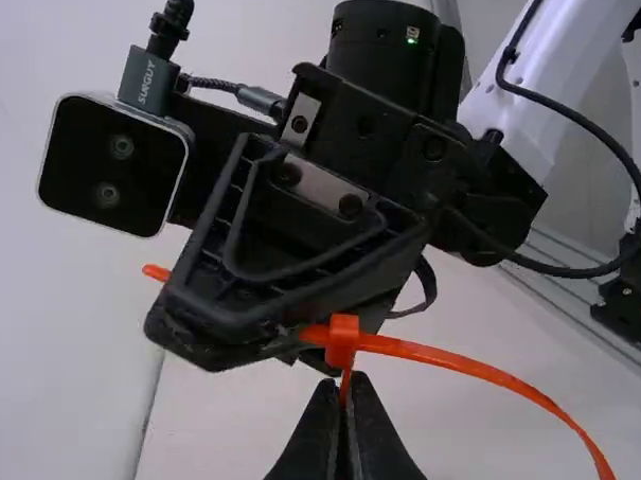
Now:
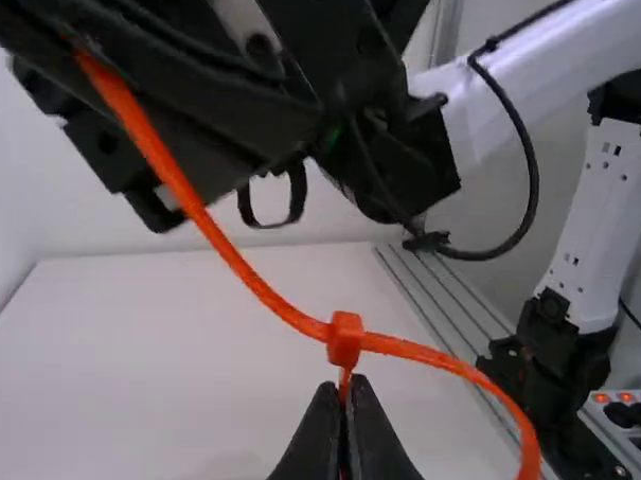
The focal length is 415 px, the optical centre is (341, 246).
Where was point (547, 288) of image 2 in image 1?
[638, 220]
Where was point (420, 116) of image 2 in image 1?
moved
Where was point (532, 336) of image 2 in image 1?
[640, 275]
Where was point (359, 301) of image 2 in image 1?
[454, 293]
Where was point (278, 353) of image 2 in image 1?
[394, 367]
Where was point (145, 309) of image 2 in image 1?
[267, 363]
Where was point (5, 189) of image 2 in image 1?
[127, 298]
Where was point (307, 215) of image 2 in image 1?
hidden
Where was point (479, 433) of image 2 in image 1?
[622, 388]
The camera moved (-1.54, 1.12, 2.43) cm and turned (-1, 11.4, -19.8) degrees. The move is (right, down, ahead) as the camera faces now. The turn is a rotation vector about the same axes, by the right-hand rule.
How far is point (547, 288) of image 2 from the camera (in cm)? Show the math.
Match in image 1: (638, 220)
Lens distortion: small
With the camera's turn undone = (638, 220) rotated by (1, -11.4, 19.8) degrees = (522, 294)
Shift in x = 522 − 547 = -25 px
Pixels from centre = 522 − 341 = 181 px
Depth = (focal length × move right − pixels from centre × move ahead) ÷ shift = (415 × (-1.54) − 181 × 2.43) ÷ (-25) = (-639.1 − 439.83) ÷ (-25) = -1078.93 ÷ (-25) = 43.2 cm
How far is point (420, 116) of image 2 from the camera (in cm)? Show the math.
Match in image 1: it moved, so can't triangulate
Depth ≈ 22.0 cm
